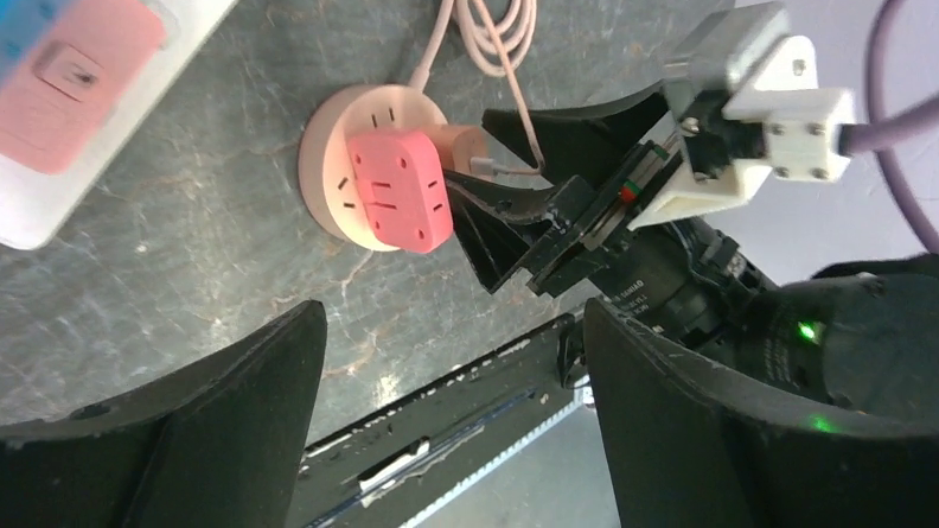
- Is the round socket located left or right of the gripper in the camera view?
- left
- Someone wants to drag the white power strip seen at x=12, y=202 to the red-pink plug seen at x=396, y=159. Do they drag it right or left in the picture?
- right
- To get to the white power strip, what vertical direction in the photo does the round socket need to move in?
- down
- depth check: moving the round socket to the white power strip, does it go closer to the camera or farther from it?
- closer
